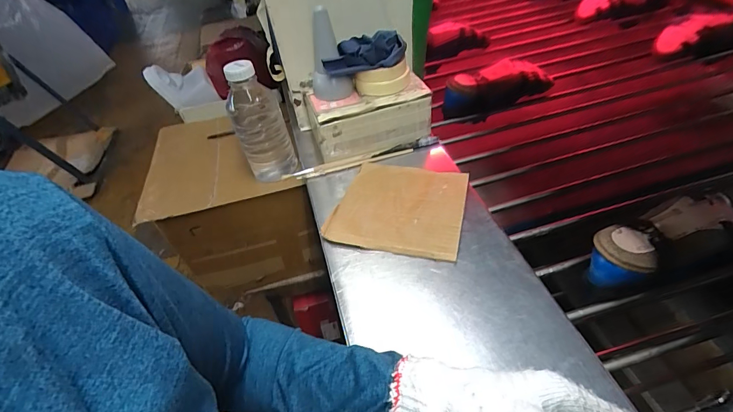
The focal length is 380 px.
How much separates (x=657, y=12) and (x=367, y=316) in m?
1.254

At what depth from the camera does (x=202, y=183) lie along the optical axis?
791 mm

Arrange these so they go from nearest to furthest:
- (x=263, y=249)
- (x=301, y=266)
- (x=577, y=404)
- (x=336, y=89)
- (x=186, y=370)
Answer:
(x=186, y=370) < (x=577, y=404) < (x=336, y=89) < (x=263, y=249) < (x=301, y=266)

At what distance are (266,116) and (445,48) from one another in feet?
1.776

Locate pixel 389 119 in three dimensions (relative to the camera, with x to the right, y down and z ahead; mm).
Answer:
(37, -141, 612)

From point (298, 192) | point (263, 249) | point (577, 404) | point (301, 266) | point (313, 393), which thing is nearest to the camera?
point (577, 404)

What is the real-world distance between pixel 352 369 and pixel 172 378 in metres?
0.144

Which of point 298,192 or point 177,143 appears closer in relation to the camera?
point 298,192

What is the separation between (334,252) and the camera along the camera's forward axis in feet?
1.647

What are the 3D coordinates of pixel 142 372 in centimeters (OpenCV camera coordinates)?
(-8.9, 6.6, 15.0)

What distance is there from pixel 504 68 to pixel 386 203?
45.9 centimetres

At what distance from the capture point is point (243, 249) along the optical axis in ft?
2.694

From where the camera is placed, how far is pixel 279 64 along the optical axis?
2.157 ft

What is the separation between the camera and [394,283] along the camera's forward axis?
458 millimetres

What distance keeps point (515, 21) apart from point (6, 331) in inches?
50.18

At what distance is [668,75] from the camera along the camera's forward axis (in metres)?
0.875

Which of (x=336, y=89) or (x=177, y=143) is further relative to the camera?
(x=177, y=143)

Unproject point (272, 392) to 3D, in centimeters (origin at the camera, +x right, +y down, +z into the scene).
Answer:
(-7.5, 14.8, 29.8)

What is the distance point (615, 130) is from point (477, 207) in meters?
0.454

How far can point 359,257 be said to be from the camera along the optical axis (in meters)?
0.490

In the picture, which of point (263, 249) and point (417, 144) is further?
point (263, 249)

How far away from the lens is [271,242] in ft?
2.697

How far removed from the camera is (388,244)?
19.48 inches
